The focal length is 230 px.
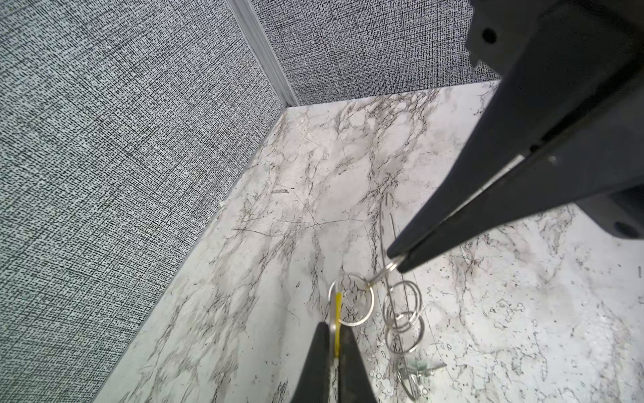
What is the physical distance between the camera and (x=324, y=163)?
481mm

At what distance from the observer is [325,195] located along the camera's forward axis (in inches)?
16.80

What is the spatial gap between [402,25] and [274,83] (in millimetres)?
387

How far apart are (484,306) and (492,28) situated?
259mm

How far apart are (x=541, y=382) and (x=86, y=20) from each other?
72.9 cm

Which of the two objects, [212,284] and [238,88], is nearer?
[212,284]

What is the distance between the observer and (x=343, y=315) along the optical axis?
298mm

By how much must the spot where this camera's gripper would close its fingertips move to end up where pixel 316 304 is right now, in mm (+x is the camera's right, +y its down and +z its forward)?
(-21, 78, 226)

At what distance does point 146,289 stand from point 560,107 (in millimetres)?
608

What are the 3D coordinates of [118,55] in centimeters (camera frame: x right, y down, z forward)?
(-36.9, -24.5, 38.9)

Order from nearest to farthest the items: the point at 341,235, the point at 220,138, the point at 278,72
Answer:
the point at 341,235 → the point at 220,138 → the point at 278,72

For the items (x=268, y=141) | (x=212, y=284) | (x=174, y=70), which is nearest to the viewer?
(x=212, y=284)

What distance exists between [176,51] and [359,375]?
62.1cm

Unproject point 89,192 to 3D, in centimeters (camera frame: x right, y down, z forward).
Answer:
(-40.4, -2.4, 37.5)

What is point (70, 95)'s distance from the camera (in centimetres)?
34.8

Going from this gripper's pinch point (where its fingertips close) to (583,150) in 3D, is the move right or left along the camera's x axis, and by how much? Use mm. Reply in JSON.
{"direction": "right", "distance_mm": 61}

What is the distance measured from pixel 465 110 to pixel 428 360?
0.396 metres

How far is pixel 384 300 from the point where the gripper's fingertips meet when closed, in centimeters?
21.6

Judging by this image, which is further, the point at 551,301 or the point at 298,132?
the point at 298,132

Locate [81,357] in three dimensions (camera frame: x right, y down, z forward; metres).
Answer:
(-0.423, 0.236, 0.378)

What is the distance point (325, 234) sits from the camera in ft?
1.246

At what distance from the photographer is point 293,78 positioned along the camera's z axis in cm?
67.8

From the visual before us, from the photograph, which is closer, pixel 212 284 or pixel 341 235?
pixel 341 235

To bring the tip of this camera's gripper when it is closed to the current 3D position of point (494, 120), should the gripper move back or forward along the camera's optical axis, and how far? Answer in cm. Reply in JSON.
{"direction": "back", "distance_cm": 3.1}

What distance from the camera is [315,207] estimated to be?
42.1 centimetres

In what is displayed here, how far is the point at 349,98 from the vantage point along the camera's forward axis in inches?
26.12

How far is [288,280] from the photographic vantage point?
35.5 cm
